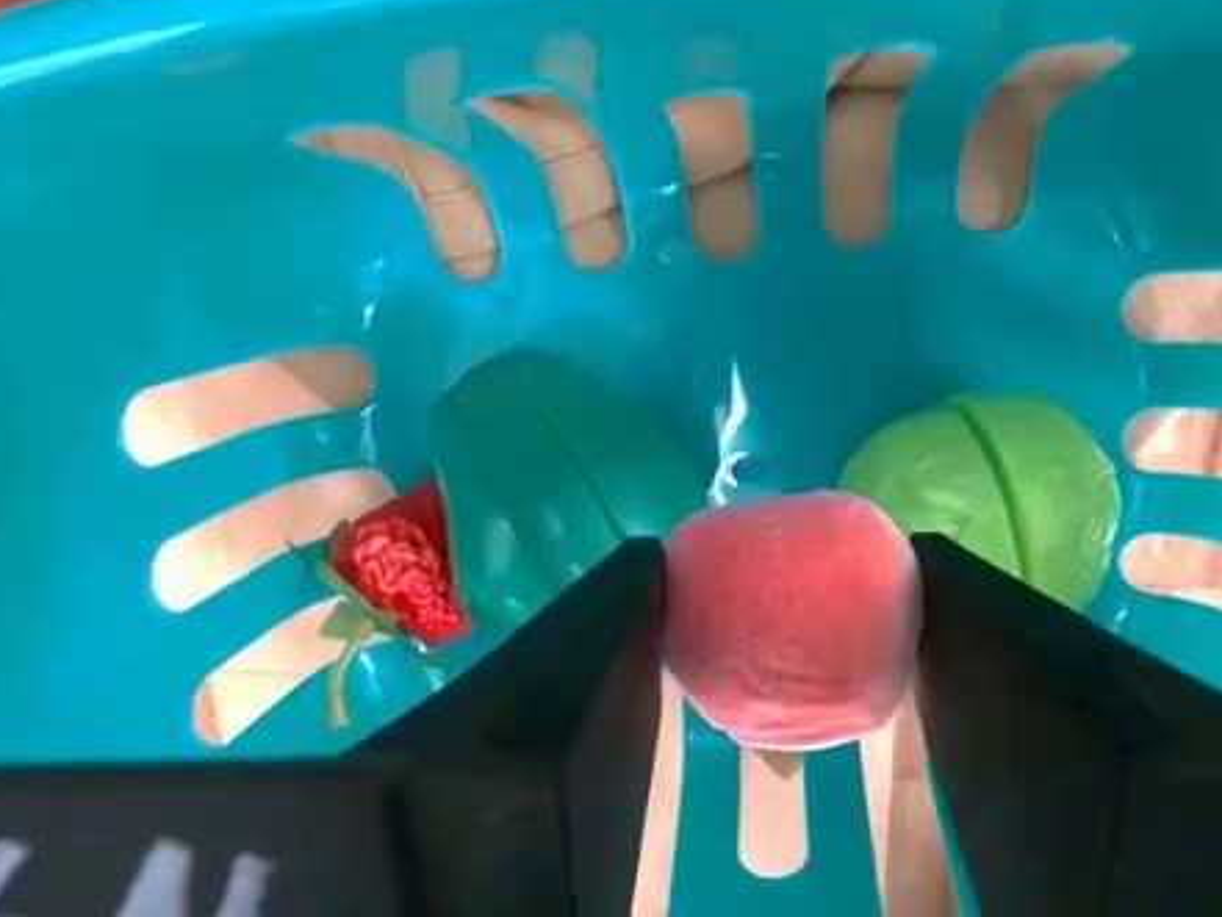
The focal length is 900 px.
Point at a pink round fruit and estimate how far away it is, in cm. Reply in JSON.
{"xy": [793, 574], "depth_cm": 9.2}
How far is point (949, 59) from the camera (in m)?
0.120
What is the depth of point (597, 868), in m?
0.068
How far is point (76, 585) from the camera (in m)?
0.138
